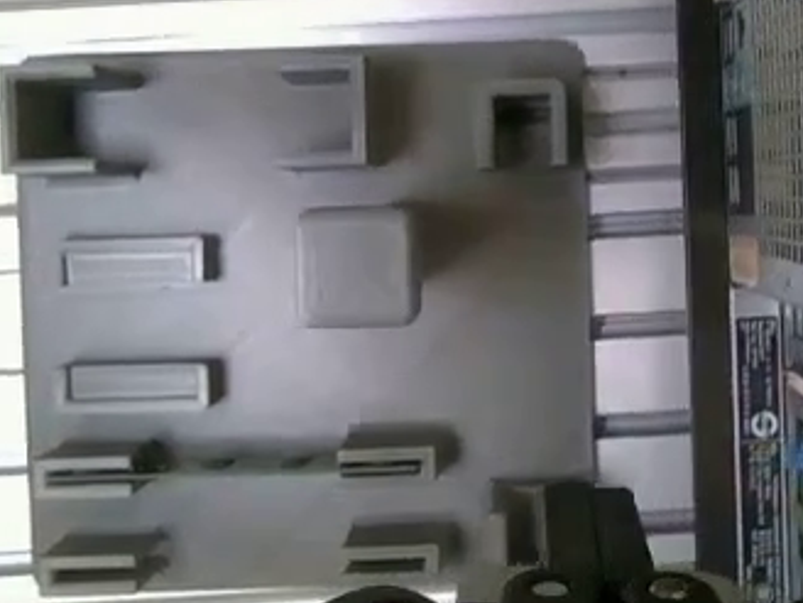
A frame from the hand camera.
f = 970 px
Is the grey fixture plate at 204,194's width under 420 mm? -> Yes
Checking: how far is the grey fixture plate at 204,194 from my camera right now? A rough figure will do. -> Approximately 0.37 m
